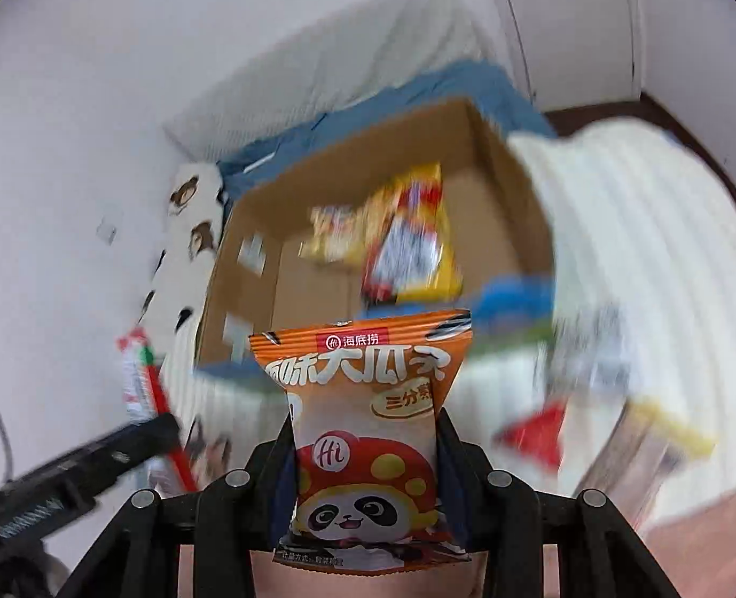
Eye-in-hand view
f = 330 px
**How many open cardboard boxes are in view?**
Just one

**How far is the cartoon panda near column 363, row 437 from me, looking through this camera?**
Approximately 94 millimeters.

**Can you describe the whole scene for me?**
My black gripper is holding an orange and white snack packet in front of an open cardboard box. The box sits on a bed with pale bedding and has some yellow packets inside. A few more packets lie around it, and there are white walls behind.

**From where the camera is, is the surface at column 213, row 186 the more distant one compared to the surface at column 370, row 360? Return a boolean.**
True

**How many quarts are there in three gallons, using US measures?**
There are 12 quarts in three US gallons.

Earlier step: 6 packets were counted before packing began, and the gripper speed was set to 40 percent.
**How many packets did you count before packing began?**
I counted 6 packets before packing began.

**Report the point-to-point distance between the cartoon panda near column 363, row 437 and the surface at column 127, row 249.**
Approximately 1313 millimeters.

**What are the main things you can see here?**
Snack packets, a cardboard box, bedding and gripper fingers

